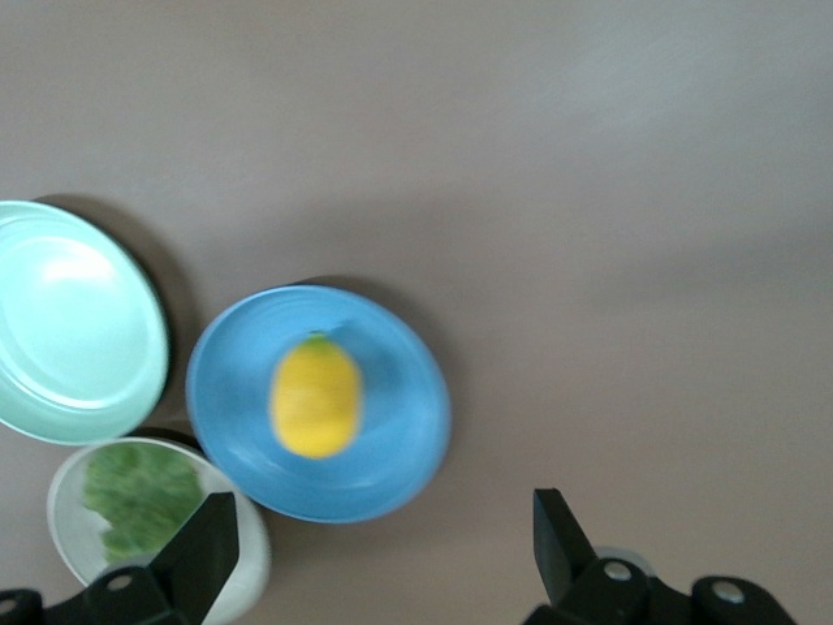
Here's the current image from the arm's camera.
How wide must the gripper open to fit around the lemon located at column 316, row 384? In m, please. Number only. Answer: 0.063
real length of the lemon located at column 316, row 384? In m, please. Number only. Answer: 0.090
Give the depth of the lemon located at column 316, row 384 relative to the camera. In m, please. Number only. Answer: 0.351
